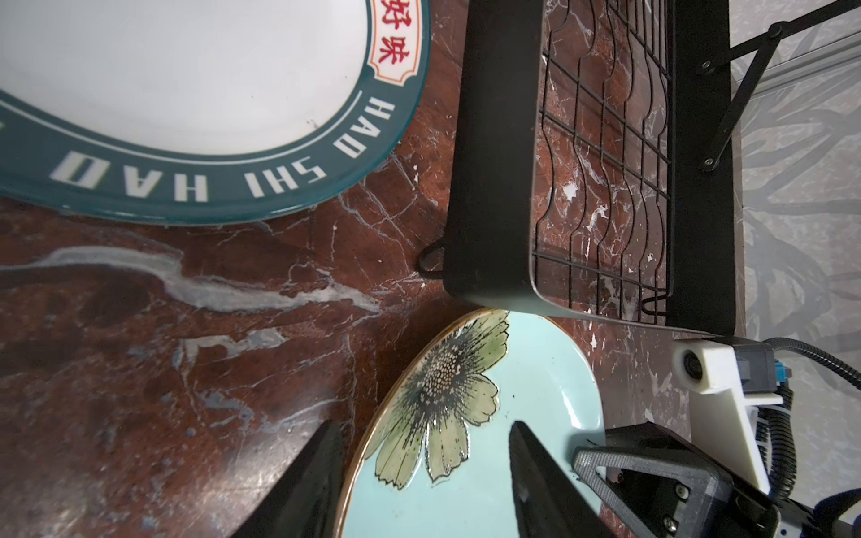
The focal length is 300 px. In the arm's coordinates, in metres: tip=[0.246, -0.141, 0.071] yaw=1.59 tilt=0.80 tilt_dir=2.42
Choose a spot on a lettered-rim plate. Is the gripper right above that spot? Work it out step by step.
Lettered-rim plate: at (306, 167)
Going straight down, the gripper lands at: (377, 404)
Error right in the image ≈ -0.030 m
Error up in the image ≈ 0.090 m
Image right, in the arm's axes = (cos(yaw), sin(yaw)) = (cos(1.59), sin(1.59)) = (-0.019, 1.000)
Image up, in the arm's axes = (-sin(yaw), cos(yaw)) = (-1.000, -0.019)
Move = error right × image right + error up × image up = -0.030 × (-0.019, 1.000) + 0.090 × (-1.000, -0.019) = (-0.089, -0.032) m
Target = tip + move = (0.246, -0.141) + (-0.089, -0.032) = (0.157, -0.173) m
Distance to move = √((-0.089)² + (-0.032)²) = 0.095 m
Lined up (within 0.02 m)? 0.095 ≥ 0.02, so no
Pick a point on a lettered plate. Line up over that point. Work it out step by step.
Lettered plate: at (180, 110)
Going straight down, the gripper lands at: (377, 404)
Error right in the image ≈ -0.071 m
Error up in the image ≈ 0.103 m
Image right, in the arm's axes = (cos(yaw), sin(yaw)) = (cos(1.59), sin(1.59)) = (-0.019, 1.000)
Image up, in the arm's axes = (-sin(yaw), cos(yaw)) = (-1.000, -0.019)
Move = error right × image right + error up × image up = -0.071 × (-0.019, 1.000) + 0.103 × (-1.000, -0.019) = (-0.102, -0.073) m
Target = tip + move = (0.246, -0.141) + (-0.102, -0.073) = (0.144, -0.214) m
Distance to move = √((-0.102)² + (-0.073)²) = 0.125 m
Lined up already (within 0.02 m)? 0.125 ≥ 0.02, so no
